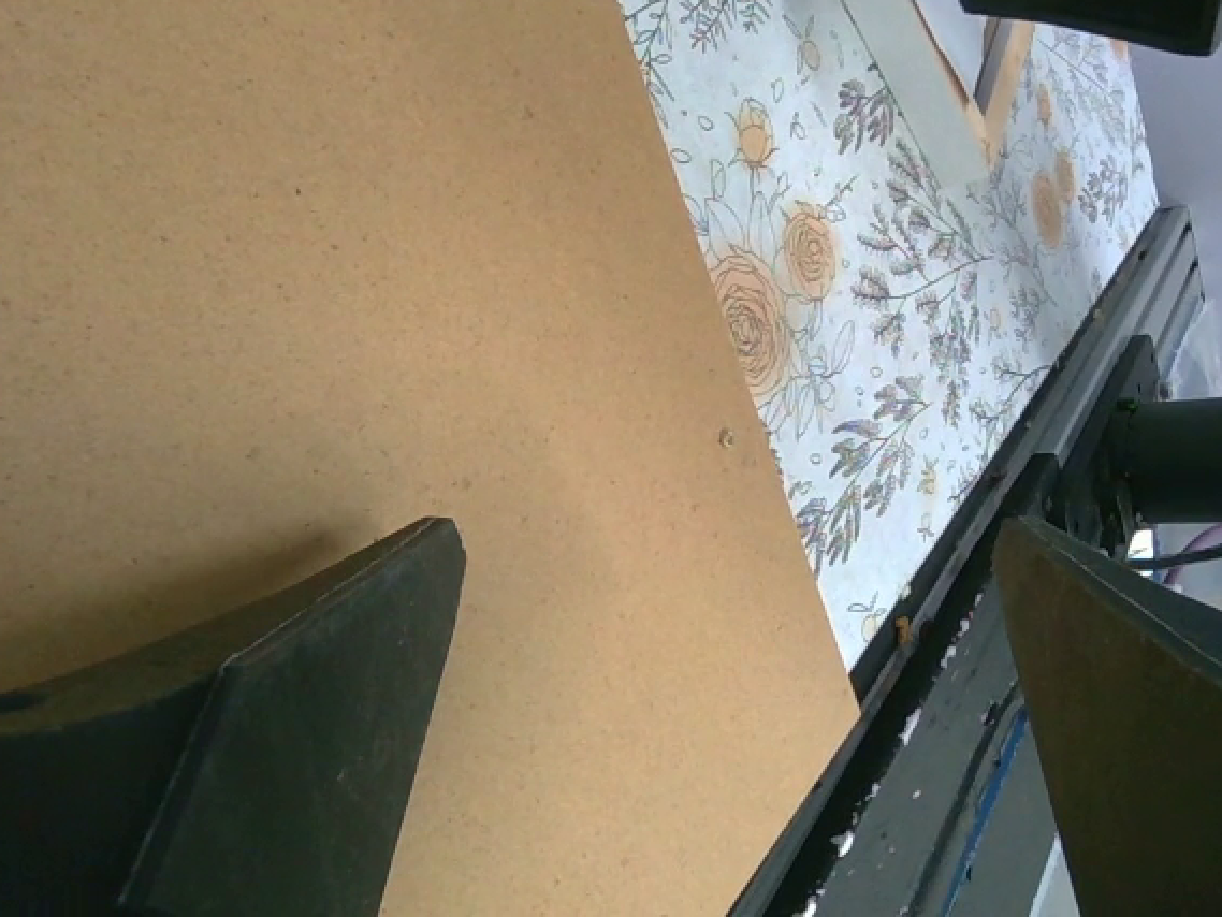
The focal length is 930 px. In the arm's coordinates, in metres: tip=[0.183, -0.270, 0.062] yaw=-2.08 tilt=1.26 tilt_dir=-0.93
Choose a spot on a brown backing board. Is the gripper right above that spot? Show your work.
Brown backing board: pixel (269, 299)
Where the gripper would land: (520, 535)
Gap right in the image ≈ -0.052 m
Gap up in the image ≈ 0.035 m
Image right, in the arm's axes = (cos(yaw), sin(yaw)) = (cos(-2.08), sin(-2.08)) = (-0.487, -0.873)
Image up, in the arm's axes = (-sin(yaw), cos(yaw)) = (0.873, -0.487)
Move = gap right · image right + gap up · image up = -0.052 · (-0.487, -0.873) + 0.035 · (0.873, -0.487) = (0.056, 0.028) m
New position = tip + move = (0.183, -0.270) + (0.056, 0.028) = (0.239, -0.242) m
Length of the move = √(0.056² + 0.028²) = 0.063 m
Lined up (within 0.02 m)? 0.063 ≥ 0.02, so no
